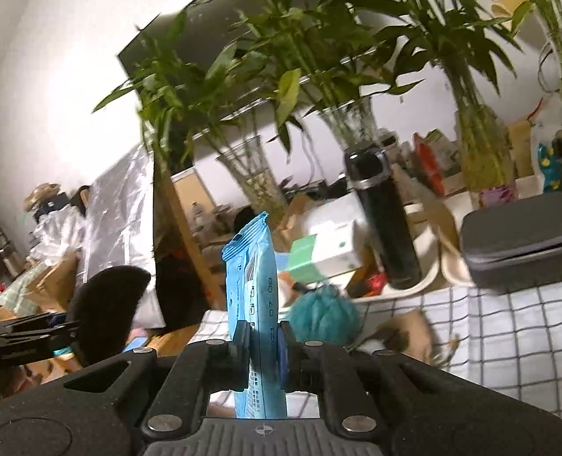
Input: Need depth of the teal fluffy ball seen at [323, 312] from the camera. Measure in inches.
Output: Approx. 16.0 inches.
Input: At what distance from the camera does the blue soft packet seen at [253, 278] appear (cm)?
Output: Approx. 13.7 centimeters.
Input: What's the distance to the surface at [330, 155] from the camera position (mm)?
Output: Approx. 1228 millimeters.
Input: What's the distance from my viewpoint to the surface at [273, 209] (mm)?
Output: Approx. 761 millimeters.
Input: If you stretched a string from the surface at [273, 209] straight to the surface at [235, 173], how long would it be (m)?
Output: Approx. 0.118 meters.
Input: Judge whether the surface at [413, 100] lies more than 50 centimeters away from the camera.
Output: Yes.
